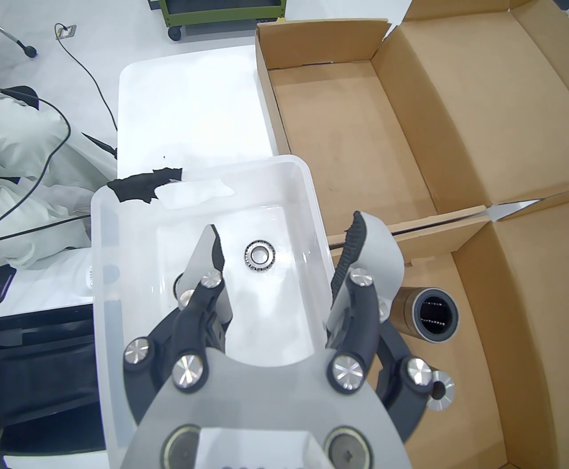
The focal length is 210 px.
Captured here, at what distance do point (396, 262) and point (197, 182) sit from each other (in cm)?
17.9

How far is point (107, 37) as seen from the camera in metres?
1.13

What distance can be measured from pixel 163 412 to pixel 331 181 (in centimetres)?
28.6

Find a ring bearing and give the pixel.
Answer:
(261, 254)

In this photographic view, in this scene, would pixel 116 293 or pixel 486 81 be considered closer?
pixel 116 293

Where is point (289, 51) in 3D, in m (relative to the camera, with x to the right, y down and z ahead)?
(0.019, -0.269, 0.316)

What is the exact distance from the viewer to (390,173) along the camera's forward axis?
0.30 metres

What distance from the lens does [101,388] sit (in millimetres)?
143

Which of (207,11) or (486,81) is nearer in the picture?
(486,81)

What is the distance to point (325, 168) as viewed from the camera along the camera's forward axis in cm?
29.9

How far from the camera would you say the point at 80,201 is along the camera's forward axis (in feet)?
1.92

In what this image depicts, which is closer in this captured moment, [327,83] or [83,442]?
[327,83]

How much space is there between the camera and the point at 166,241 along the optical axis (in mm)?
268

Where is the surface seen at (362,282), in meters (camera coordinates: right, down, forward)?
(0.033, 0.022, 0.083)

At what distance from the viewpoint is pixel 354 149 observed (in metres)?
0.31

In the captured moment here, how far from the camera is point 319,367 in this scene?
5.8cm

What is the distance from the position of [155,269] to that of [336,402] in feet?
0.87

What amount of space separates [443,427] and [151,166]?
49.7cm
